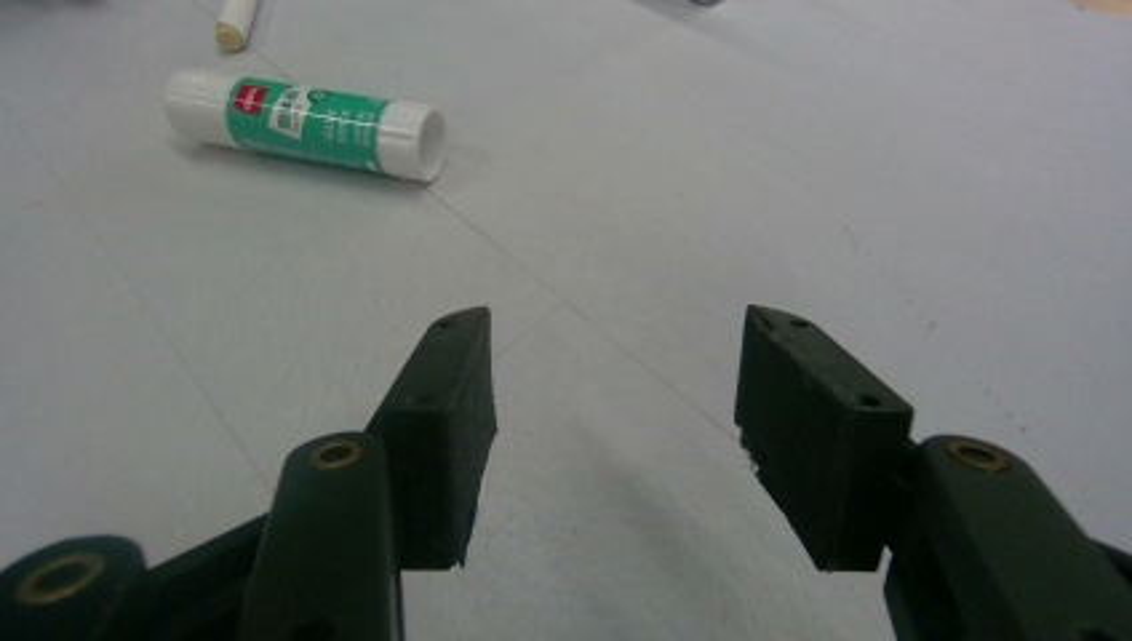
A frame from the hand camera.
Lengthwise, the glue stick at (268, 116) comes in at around 98 mm.
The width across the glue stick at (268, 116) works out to 23 mm.
